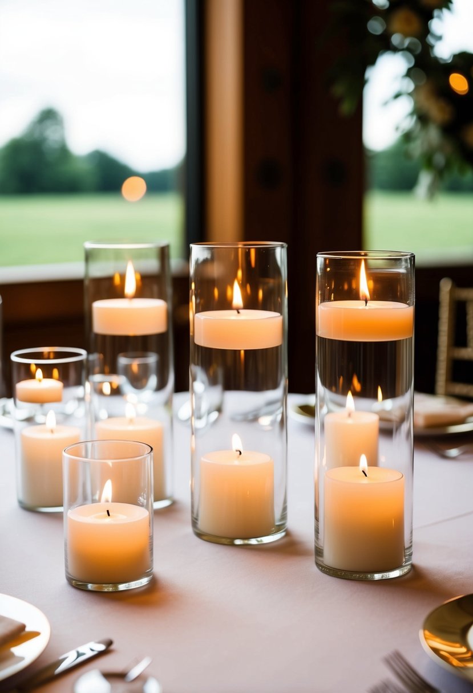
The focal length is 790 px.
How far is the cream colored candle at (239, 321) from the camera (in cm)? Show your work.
Opposite edges: (193, 318), (282, 318)
True span ≈ 10.1 cm
Span in pixels = 282 - 193 = 89 px
Depth = focal length × true span / span in pixels = 790 × 10.1 / 89 = 89.7 cm
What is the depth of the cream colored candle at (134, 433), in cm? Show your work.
Opposite edges: (154, 419), (154, 501)
True span ≈ 10.8 cm
Span in pixels = 501 - 419 = 82 px
Depth = focal length × true span / span in pixels = 790 × 10.8 / 82 = 104.0 cm
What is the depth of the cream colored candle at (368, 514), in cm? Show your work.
Opposite edges: (363, 455), (363, 572)
True span ≈ 12.0 cm
Span in pixels = 572 - 455 = 117 px
Depth = focal length × true span / span in pixels = 790 × 12.0 / 117 = 81.0 cm
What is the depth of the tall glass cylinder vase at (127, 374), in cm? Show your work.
Opposite edges: (147, 244), (156, 507)
True span ≈ 36.4 cm
Span in pixels = √((156 - 147)² + (507 - 244)²) = 263 px
Depth = focal length × true span / span in pixels = 790 × 36.4 / 263 = 109.3 cm
